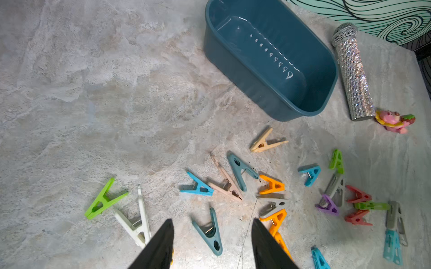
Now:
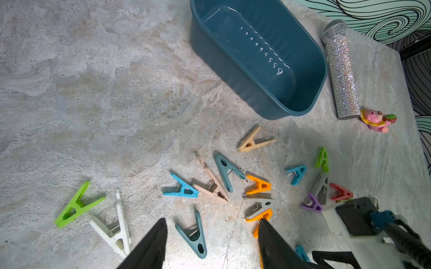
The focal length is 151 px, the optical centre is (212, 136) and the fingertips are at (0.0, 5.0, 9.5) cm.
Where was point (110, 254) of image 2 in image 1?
[132, 247]
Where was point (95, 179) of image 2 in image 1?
[119, 176]
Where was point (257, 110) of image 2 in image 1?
[268, 112]
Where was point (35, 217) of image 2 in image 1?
[68, 209]
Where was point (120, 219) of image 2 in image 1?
[142, 214]
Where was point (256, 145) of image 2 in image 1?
[269, 145]
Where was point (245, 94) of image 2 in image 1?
[256, 97]
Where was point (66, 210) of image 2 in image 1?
[94, 204]
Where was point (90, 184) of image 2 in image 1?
[114, 181]
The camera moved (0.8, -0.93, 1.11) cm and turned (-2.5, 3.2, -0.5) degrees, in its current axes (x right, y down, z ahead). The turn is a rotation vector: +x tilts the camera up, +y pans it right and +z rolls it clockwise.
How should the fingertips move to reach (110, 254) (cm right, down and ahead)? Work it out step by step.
Match in image 1: (132, 247)
Lens distortion: small
Corrected for the turn = (132, 247) rotated by (2.5, -3.2, 0.5) degrees = (123, 240)
Shift in y = 240 - 254 = -14 px
Pixels from centre = 240 - 136 = 104 px
Depth = (focal length × move down - pixels from centre × move ahead) / shift = (151 × (-0.93) - 104 × 1.11) / (-14) = (-140.43 - 115.44) / (-14) = -255.87 / (-14) = 18.3 cm
Right of the camera ≈ -12.5 cm
Down from the camera ≈ 13.5 cm
From the fingertips = (right, down, depth) - fingertips = (-12.5, 13.5, 18.3) - (0.0, 5.0, 9.5) = (-12.5, 8.5, 8.8) cm
Would the fingertips close on that exact spot? no
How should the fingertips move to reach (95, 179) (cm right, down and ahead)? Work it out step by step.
Match in image 1: (119, 176)
Lens distortion: small
Corrected for the turn = (119, 176) rotated by (2.5, -3.2, 0.5) degrees = (108, 169)
Shift in x = 108 - 95 = 13 px
Pixels from centre = 108 - 212 = -104 px
Depth = (focal length × move right - pixels from centre × move ahead) / shift = (151 × 0.8 - (-104) × 1.11) / 13 = (120.8 - (-115.44)) / 13 = 236.24 / 13 = 18.2 cm
Right of the camera ≈ -14.2 cm
Down from the camera ≈ 4.8 cm
From the fingertips = (right, down, depth) - fingertips = (-14.2, 4.8, 18.2) - (0.0, 5.0, 9.5) = (-14.2, -0.2, 8.7) cm
Would the fingertips close on that exact spot? no
